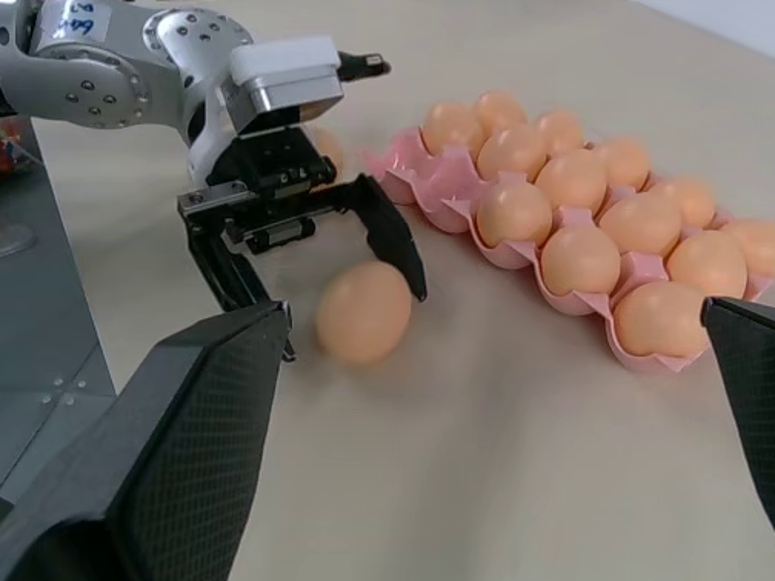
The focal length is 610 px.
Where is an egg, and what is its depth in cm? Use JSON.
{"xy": [363, 306], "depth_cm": 26.6}
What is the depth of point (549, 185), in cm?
35.2
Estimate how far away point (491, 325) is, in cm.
31.4
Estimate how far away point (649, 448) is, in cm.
25.8
